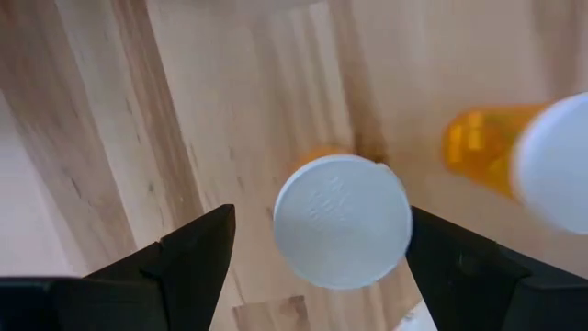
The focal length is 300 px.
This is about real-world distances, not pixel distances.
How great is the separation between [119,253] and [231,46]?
13.3cm

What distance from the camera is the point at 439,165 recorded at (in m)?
0.158

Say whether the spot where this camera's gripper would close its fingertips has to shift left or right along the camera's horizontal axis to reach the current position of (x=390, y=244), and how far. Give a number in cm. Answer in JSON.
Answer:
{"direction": "right", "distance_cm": 1.8}

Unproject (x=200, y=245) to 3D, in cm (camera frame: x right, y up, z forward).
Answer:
(-2.4, -2.0, 7.5)

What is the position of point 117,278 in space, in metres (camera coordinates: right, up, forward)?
(-0.035, -0.021, 0.057)

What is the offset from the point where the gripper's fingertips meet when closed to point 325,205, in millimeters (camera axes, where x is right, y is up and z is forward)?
(-2, 8, -24)

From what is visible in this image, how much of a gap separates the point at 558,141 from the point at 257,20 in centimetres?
13.1

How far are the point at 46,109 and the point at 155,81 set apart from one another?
63mm

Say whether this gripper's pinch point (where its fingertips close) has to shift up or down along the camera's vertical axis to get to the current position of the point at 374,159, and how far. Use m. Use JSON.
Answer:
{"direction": "up", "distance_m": 0.023}

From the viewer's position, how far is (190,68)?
5.98 inches

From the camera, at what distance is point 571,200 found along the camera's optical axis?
90mm

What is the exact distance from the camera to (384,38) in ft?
0.481

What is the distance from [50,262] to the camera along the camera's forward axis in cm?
17.3

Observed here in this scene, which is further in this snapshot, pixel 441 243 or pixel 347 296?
pixel 347 296

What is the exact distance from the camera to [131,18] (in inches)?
5.83

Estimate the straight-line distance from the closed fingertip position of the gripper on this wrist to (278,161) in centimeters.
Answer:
5.8

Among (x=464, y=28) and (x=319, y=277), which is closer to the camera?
(x=319, y=277)

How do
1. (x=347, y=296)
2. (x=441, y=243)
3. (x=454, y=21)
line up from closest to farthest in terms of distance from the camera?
(x=441, y=243) → (x=454, y=21) → (x=347, y=296)

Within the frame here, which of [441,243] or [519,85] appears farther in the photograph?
[519,85]

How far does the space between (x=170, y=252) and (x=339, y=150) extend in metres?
0.107

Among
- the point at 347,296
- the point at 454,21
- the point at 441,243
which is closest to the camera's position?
the point at 441,243

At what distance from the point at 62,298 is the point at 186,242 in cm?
3.8

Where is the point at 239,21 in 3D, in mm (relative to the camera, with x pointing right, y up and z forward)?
(-28, 73, 147)

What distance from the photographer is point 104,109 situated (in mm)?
157

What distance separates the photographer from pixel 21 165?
16.3 centimetres

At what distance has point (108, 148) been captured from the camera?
161 millimetres

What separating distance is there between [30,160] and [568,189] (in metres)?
0.241
